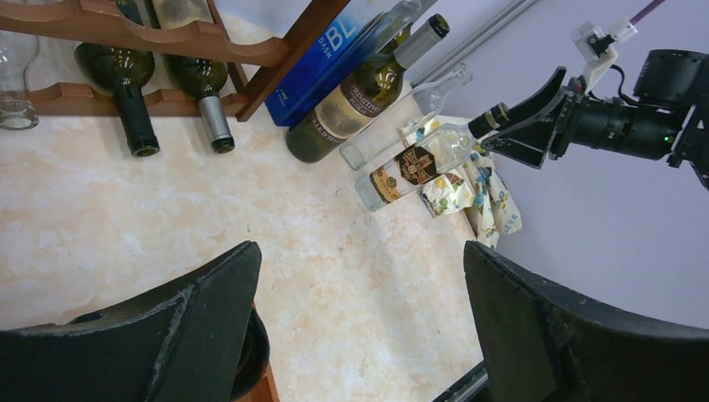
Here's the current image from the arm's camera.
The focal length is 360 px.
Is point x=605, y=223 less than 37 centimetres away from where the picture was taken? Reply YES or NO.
NO.
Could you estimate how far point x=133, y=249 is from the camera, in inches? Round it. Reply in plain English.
Point x=133, y=249 lies at roughly 15 inches from the camera.
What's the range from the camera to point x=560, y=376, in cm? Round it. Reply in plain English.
In this image, the depth of point x=560, y=376 is roughly 8 centimetres.
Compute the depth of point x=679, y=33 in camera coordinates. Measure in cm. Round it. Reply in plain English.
The distance from the camera to point x=679, y=33 is 69 centimetres.
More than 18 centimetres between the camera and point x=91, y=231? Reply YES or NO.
YES.
